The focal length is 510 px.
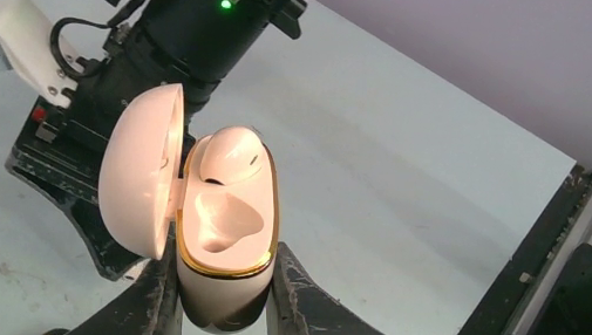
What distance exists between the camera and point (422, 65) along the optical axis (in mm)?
794

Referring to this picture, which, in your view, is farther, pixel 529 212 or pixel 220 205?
pixel 529 212

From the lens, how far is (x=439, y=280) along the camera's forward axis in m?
0.46

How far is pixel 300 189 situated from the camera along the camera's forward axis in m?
0.49

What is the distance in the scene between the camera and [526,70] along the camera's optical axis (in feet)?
2.34

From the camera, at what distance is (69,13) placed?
0.59m

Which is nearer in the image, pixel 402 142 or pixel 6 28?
pixel 6 28

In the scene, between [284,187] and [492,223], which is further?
[492,223]

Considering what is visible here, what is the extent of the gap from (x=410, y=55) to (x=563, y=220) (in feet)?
1.10

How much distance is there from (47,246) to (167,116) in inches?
12.05

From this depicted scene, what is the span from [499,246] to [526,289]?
5.1 centimetres

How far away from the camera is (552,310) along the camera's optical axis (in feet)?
1.50

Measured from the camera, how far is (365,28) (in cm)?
82.3

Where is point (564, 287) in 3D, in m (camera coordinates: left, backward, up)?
(-0.235, -0.466, -0.107)

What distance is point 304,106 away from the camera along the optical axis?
0.59 m

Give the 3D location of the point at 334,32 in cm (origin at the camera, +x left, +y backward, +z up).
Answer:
(-5.2, -74.6, 19.4)

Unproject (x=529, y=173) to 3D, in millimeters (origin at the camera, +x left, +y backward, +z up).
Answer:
(-271, -624, -9)

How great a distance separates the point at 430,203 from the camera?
53.1 cm

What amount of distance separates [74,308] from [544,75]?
2.107 feet

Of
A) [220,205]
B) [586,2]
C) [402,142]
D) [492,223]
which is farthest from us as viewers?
[586,2]

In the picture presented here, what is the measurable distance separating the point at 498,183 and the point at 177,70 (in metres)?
0.44

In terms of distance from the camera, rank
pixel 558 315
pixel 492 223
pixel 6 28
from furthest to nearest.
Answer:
pixel 492 223, pixel 558 315, pixel 6 28

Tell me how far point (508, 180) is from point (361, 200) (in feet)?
0.66
